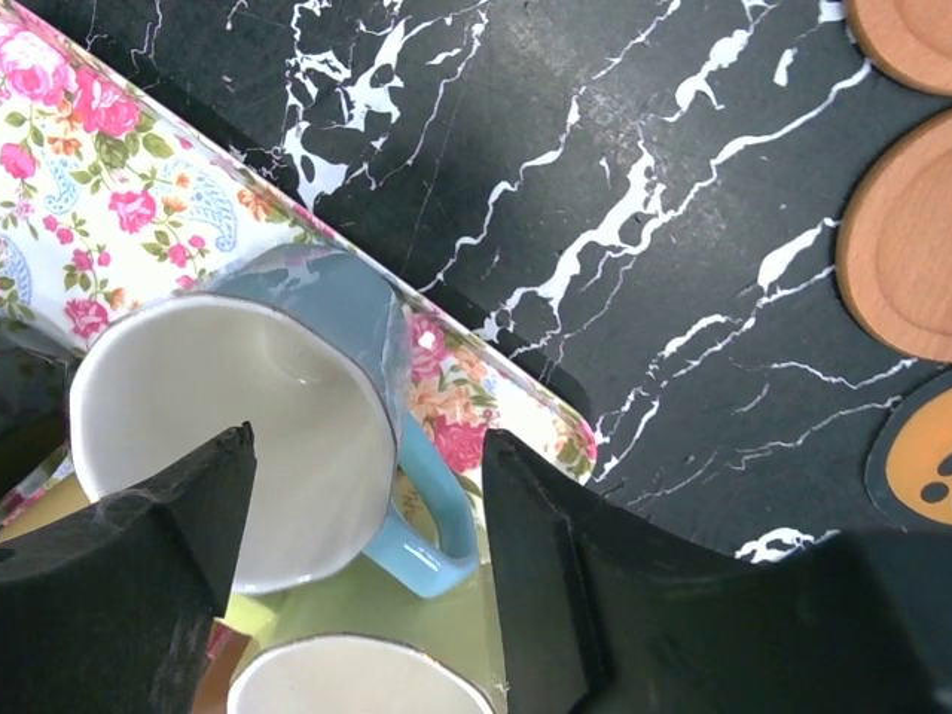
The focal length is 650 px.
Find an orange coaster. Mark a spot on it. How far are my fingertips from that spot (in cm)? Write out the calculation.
Where the fingertips would meet: at (362, 440), depth ≈ 14.9 cm
Orange coaster: at (931, 234), depth ≈ 21.6 cm
Ahead = object depth - fingertip depth = 21.6 - 14.9 = 6.7 cm
Right of the fingertips ≈ 18.9 cm
Down from the fingertips ≈ -6.1 cm
Distance = √(ahead² + right² + down²) = √(6.7² + 18.9² + (-6.1)²) = 21.0 cm
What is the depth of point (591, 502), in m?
0.10
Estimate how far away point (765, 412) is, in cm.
25.3
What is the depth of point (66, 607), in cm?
6.2
